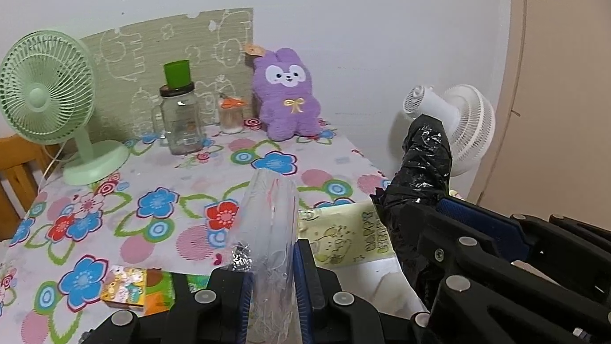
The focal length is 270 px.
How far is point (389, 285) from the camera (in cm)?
24.7
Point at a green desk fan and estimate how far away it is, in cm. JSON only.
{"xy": [51, 104], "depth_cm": 33.4}
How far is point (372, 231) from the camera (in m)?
0.258
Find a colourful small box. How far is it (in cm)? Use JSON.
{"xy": [126, 286], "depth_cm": 25.4}
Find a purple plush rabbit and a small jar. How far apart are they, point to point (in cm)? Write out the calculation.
Purple plush rabbit: at (288, 95), depth ≈ 55.3 cm
Small jar: at (231, 115), depth ≈ 58.7 cm
Offset across the image ≈ 12.7 cm
Depth offset = 58.7 − 55.3 = 3.4 cm
Distance = √(offset across the image² + depth offset²) = √(12.7² + 3.4²) = 13.1 cm
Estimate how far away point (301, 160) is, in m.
0.506
